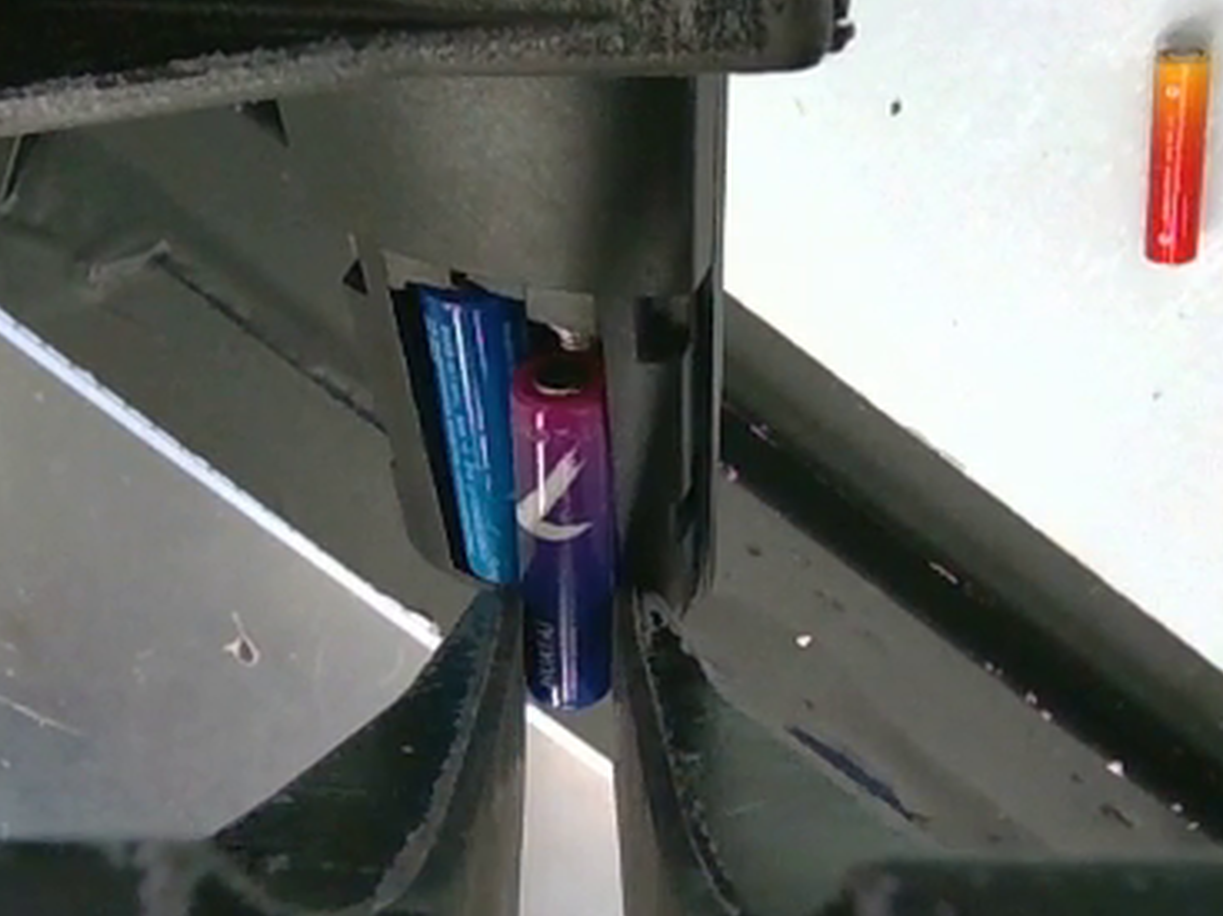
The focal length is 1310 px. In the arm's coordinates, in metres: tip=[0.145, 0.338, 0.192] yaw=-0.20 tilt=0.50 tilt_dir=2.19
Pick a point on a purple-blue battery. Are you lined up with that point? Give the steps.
Purple-blue battery: pixel (561, 448)
Spot straight below the gripper: (570, 605)
Gap right in the image ≈ 0.003 m
Gap up in the image ≈ 0.026 m
Image right, in the arm's axes = (cos(yaw), sin(yaw)) = (cos(-0.20), sin(-0.20)) = (0.980, -0.199)
Image up, in the arm's axes = (-sin(yaw), cos(yaw)) = (0.199, 0.980)
Move = gap right · image right + gap up · image up = 0.003 · (0.980, -0.199) + 0.026 · (0.199, 0.980) = (0.008, 0.025) m
Goal = tip + move = (0.145, 0.338) + (0.008, 0.025) = (0.153, 0.363) m
Length of the move = √(0.008² + 0.025²) = 0.026 m
Lined up (within 0.02 m)? 0.026 ≥ 0.02, so no
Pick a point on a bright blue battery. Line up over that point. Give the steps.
Bright blue battery: pixel (474, 331)
Spot straight below the gripper: (570, 605)
Gap right in the image ≈ -0.005 m
Gap up in the image ≈ 0.039 m
Image right, in the arm's axes = (cos(yaw), sin(yaw)) = (cos(-0.20), sin(-0.20)) = (0.980, -0.199)
Image up, in the arm's axes = (-sin(yaw), cos(yaw)) = (0.199, 0.980)
Move = gap right · image right + gap up · image up = -0.005 · (0.980, -0.199) + 0.039 · (0.199, 0.980) = (0.003, 0.039) m
Goal = tip + move = (0.145, 0.338) + (0.003, 0.039) = (0.148, 0.377) m
Length of the move = √(0.003² + 0.039²) = 0.039 m
Already lined up (within 0.02 m)? 0.039 ≥ 0.02, so no
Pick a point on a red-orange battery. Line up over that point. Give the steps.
Red-orange battery: pixel (1184, 68)
Spot straight below the gripper: (570, 605)
Gap right in the image ≈ 0.061 m
Gap up in the image ≈ 0.023 m
Image right, in the arm's axes = (cos(yaw), sin(yaw)) = (cos(-0.20), sin(-0.20)) = (0.980, -0.199)
Image up, in the arm's axes = (-sin(yaw), cos(yaw)) = (0.199, 0.980)
Move = gap right · image right + gap up · image up = 0.061 · (0.980, -0.199) + 0.023 · (0.199, 0.980) = (0.064, 0.010) m
Goal = tip + move = (0.145, 0.338) + (0.064, 0.010) = (0.209, 0.348) m
Length of the move = √(0.064² + 0.010²) = 0.065 m
Already lined up (within 0.02 m)? 0.065 ≥ 0.02, so no
